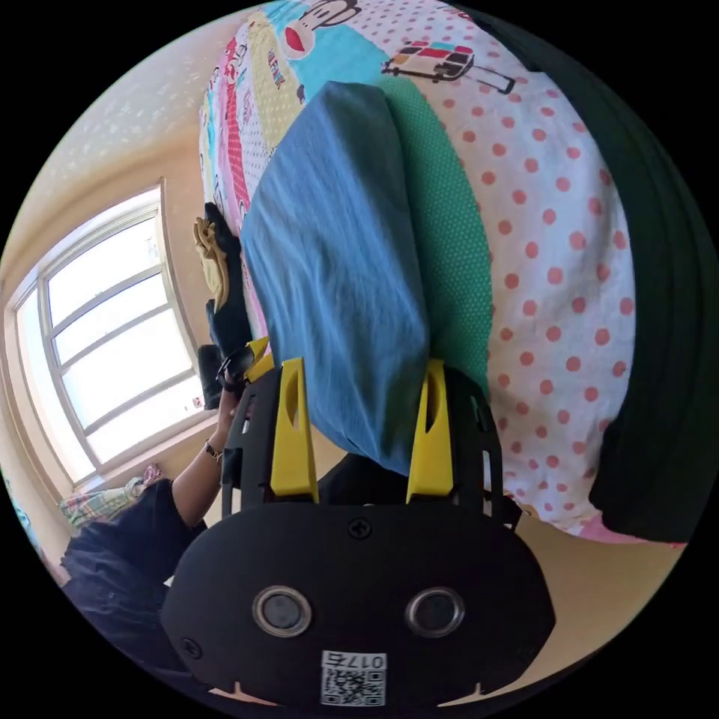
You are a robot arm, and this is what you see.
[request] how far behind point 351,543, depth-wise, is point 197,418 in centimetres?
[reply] 133.2
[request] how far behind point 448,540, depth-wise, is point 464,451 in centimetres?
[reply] 2.8
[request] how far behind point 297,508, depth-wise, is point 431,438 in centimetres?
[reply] 2.6
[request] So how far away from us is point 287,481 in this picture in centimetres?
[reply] 6.2
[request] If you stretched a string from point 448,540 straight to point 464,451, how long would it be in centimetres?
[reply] 3.6
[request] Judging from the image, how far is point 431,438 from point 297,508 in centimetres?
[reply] 5.2
